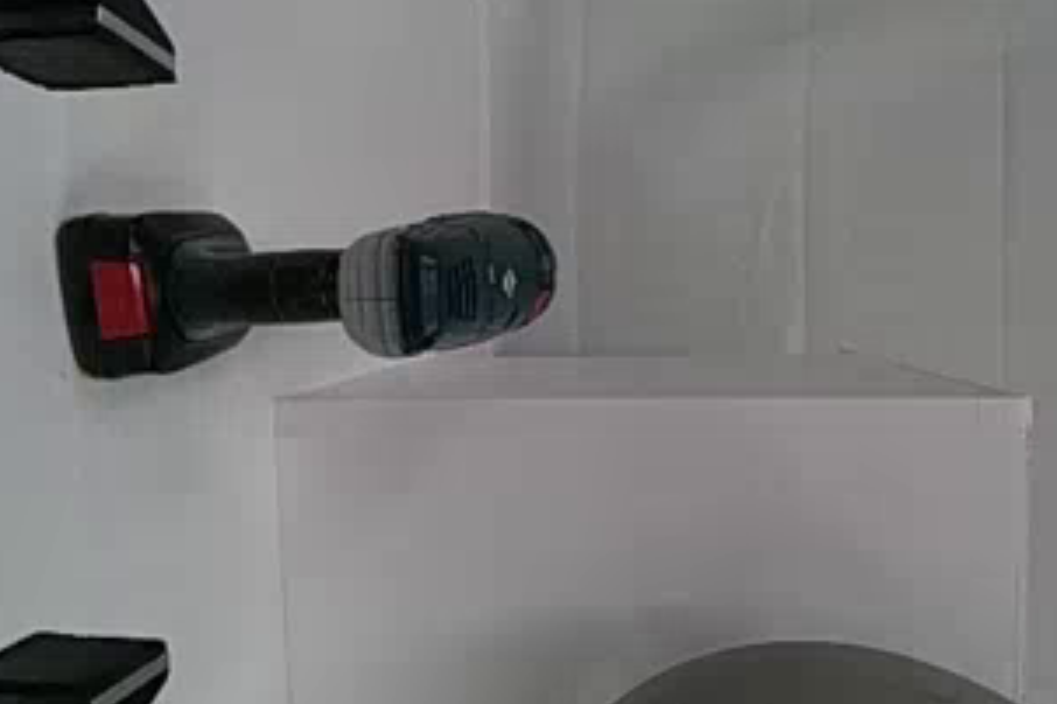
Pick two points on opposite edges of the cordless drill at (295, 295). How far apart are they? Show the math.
Real size ≈ 18.8 cm
Endpoints: (64, 295), (551, 295)
Size in the image = 551 - 64 = 487 px
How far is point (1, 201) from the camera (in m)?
0.266
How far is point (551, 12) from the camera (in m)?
0.961
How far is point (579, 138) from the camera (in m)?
0.966
